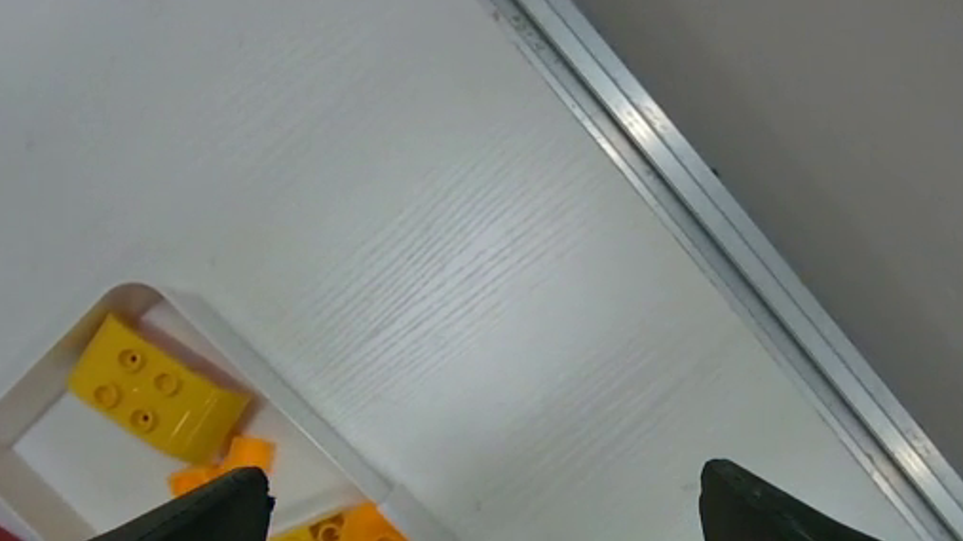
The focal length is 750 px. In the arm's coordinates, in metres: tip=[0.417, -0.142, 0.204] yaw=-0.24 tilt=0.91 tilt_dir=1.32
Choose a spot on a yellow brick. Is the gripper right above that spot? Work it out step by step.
Yellow brick: at (128, 378)
Where the gripper would land: (491, 443)
Error right in the image ≈ -0.133 m
Error up in the image ≈ 0.026 m
Image right, in the arm's axes = (cos(yaw), sin(yaw)) = (cos(-0.24), sin(-0.24)) = (0.971, -0.238)
Image up, in the arm's axes = (-sin(yaw), cos(yaw)) = (0.238, 0.971)
Move = error right × image right + error up × image up = -0.133 × (0.971, -0.238) + 0.026 × (0.238, 0.971) = (-0.123, 0.057) m
Goal = tip + move = (0.417, -0.142) + (-0.123, 0.057) = (0.294, -0.085) m
Length of the move = √((-0.123)² + 0.057²) = 0.136 m
Lined up (within 0.02 m)? 0.136 ≥ 0.02, so no
